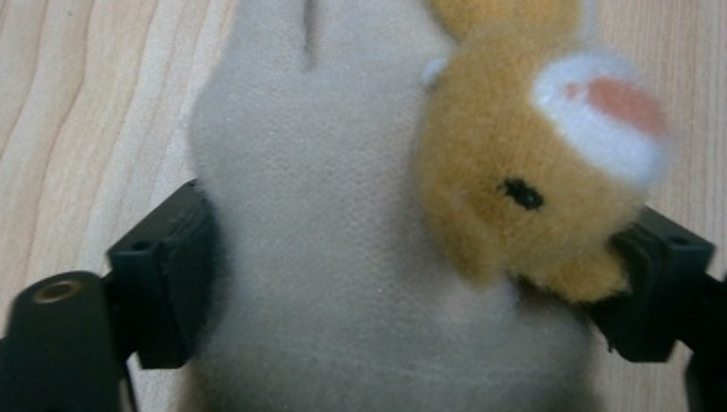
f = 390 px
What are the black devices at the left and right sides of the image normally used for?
They are normally used to grasp and hold objects.

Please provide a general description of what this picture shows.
The picture shows a beige knitted fabric item with a tan plush animal head that has a white and pink muzzle, positioned between two black jaws above a light wood-grain surface.

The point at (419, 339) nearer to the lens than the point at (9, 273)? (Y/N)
Y

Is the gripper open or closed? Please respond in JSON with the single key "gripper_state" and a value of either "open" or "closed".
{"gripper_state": "open"}

